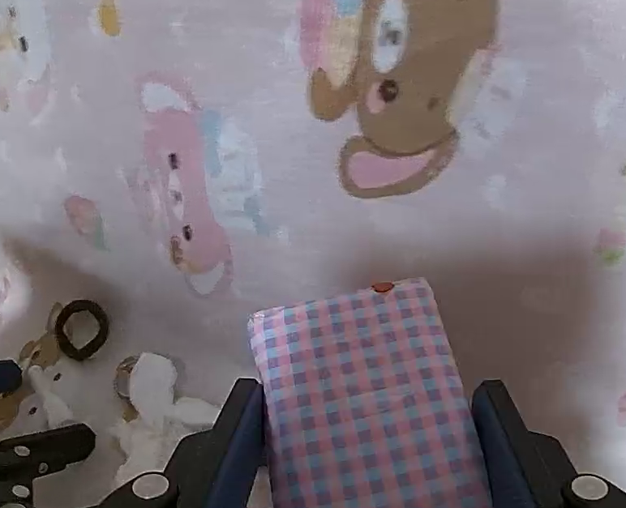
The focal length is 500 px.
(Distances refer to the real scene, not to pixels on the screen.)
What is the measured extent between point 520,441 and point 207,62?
0.135 m

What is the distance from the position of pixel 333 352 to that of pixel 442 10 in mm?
89

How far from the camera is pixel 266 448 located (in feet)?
0.363

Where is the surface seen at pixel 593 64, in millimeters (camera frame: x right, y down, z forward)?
(66, -47, 100)

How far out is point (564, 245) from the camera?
0.437 feet

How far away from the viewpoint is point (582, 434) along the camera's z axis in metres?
0.170

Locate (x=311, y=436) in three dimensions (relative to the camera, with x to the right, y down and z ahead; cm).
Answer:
(-0.1, 4.2, 11.0)

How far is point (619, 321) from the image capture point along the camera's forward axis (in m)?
0.140

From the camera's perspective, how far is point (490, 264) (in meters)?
0.147

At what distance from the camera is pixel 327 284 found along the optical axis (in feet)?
0.580

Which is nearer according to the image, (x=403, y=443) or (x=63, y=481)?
(x=403, y=443)

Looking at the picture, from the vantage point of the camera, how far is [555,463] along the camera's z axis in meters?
0.078

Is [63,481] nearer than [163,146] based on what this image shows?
No

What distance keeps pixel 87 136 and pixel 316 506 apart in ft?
0.568

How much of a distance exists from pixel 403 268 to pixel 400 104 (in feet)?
0.187

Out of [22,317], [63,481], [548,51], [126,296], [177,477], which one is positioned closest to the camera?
[177,477]

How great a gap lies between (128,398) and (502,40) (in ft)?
0.736

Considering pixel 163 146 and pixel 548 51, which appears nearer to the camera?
pixel 548 51

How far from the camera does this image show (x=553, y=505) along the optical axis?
0.222ft

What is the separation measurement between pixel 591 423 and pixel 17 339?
0.317 metres

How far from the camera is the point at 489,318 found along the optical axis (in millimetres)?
160

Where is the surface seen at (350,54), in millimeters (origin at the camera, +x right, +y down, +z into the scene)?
(9, -52, 123)

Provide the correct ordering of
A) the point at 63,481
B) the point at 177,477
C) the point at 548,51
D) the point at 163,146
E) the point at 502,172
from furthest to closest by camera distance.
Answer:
the point at 63,481
the point at 163,146
the point at 502,172
the point at 548,51
the point at 177,477
